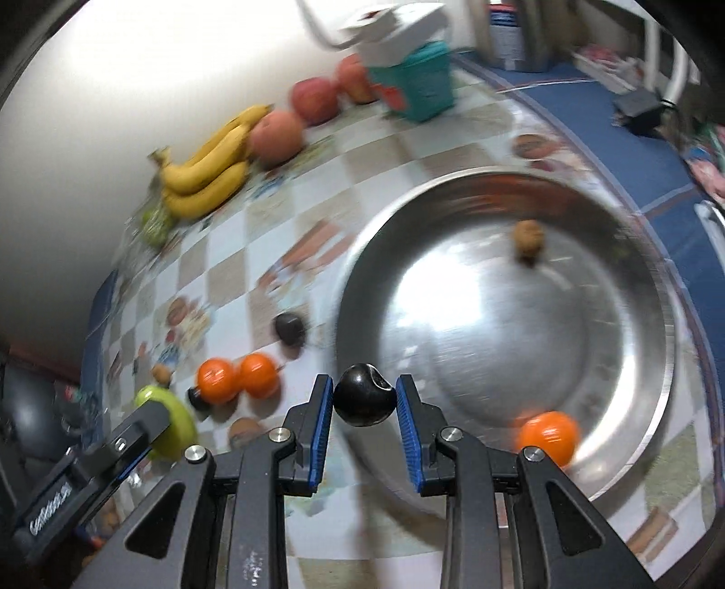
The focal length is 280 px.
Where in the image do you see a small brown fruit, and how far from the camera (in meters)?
[528,237], 0.152 meters

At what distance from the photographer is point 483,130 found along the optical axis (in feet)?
0.714

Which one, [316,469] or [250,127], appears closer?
[316,469]

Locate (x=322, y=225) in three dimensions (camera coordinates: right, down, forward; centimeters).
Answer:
(-3.5, -7.9, 24.4)

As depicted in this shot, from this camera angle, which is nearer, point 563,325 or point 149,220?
point 563,325

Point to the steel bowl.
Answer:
(653, 290)

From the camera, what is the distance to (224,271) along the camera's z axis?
0.280 meters

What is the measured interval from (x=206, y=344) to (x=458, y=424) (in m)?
0.247

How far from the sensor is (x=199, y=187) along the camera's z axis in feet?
1.027

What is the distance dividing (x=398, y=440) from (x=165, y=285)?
1.225 ft

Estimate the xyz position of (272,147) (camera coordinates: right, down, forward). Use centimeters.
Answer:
(-10.7, -19.9, 28.1)

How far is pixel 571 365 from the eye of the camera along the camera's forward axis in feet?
0.446

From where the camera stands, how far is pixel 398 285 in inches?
7.67

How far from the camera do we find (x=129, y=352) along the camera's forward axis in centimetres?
33.0

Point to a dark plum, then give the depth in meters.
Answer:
(362, 401), 0.111 meters

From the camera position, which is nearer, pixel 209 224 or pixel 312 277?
pixel 312 277

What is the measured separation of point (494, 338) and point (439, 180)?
116 mm

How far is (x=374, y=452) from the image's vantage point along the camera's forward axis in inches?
5.53

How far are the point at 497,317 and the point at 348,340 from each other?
0.322 feet

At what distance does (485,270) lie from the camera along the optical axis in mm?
178
